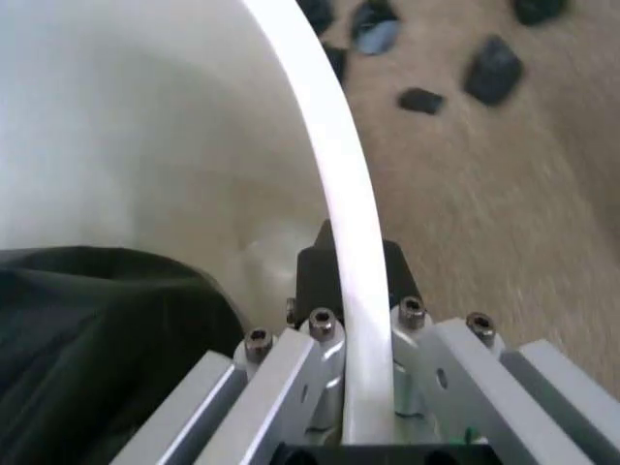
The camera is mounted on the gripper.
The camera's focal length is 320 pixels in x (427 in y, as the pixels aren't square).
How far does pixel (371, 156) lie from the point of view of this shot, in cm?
Approximately 37.7 centimetres
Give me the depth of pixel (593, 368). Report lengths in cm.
Approximately 27.7 centimetres
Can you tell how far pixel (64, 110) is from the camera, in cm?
Approximately 17.8 centimetres
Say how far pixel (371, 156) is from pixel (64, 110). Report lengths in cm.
Approximately 29.5 centimetres
